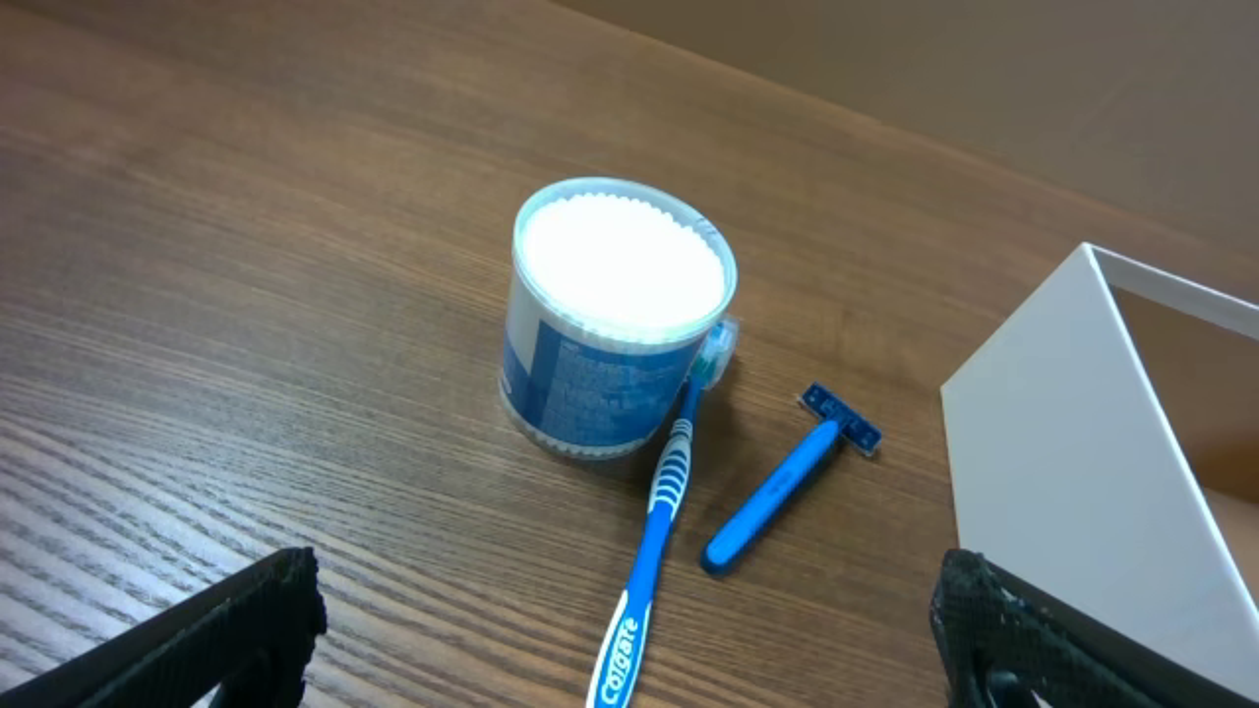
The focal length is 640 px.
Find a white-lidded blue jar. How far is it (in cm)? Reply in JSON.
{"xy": [597, 353], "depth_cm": 21.3}
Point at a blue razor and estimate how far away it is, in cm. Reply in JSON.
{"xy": [846, 425], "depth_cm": 29.9}
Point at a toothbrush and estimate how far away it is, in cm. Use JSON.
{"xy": [622, 648], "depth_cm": 21.4}
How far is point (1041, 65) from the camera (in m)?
0.503
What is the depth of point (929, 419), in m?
0.327
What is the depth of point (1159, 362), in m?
0.299
